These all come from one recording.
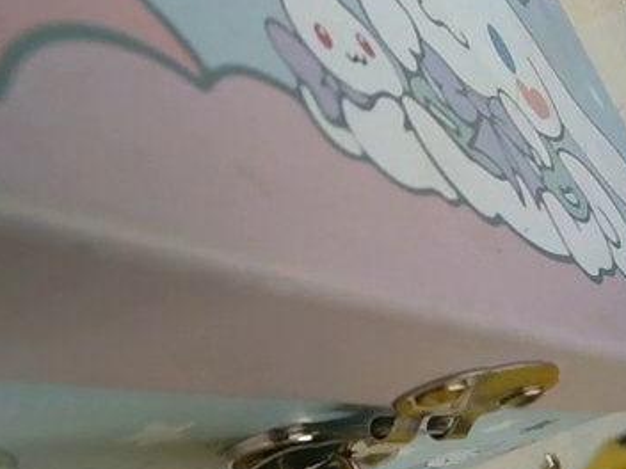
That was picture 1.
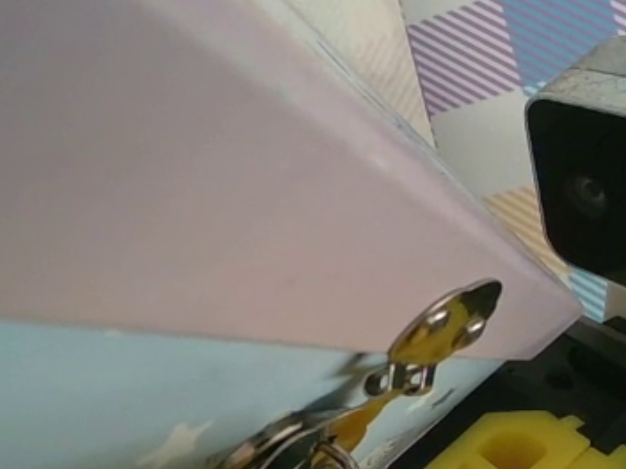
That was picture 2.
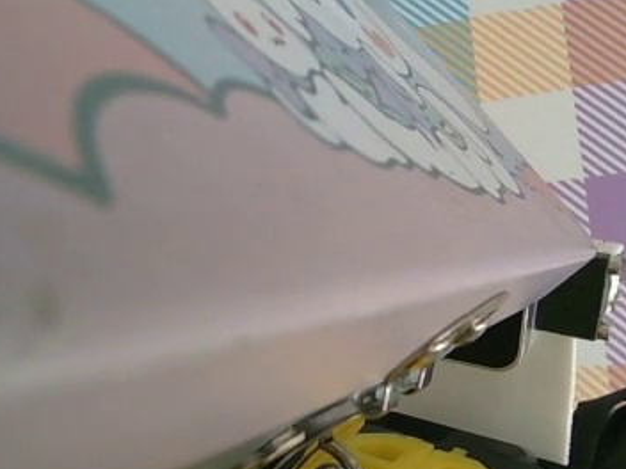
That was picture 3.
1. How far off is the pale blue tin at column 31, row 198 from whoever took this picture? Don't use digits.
forty-four millimetres
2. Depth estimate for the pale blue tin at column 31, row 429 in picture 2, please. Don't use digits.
fifty-one millimetres
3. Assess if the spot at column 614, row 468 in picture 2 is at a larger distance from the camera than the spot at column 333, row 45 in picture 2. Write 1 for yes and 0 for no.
0
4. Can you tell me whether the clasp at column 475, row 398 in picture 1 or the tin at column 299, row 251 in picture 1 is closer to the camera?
the tin
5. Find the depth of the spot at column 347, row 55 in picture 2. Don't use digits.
four hundred forty-nine millimetres
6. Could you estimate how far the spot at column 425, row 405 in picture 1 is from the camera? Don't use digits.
seventy-eight millimetres
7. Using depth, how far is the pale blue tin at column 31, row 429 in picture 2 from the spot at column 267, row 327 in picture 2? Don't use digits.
twenty-one millimetres
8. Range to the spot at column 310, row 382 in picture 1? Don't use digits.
seventy-one millimetres
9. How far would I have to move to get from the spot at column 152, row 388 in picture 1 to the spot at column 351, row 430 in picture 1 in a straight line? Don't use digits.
twenty-seven millimetres
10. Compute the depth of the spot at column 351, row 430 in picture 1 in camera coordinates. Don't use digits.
eighty-two millimetres
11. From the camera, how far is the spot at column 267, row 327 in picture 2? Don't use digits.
sixty-one millimetres
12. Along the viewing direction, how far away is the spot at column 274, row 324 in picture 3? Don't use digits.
fifty-five millimetres
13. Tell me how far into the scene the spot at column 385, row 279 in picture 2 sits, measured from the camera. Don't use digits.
sixty-eight millimetres
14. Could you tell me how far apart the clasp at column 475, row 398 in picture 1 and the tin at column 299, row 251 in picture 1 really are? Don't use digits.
thirty-six millimetres
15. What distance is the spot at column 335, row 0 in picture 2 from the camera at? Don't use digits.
four hundred fifty-three millimetres
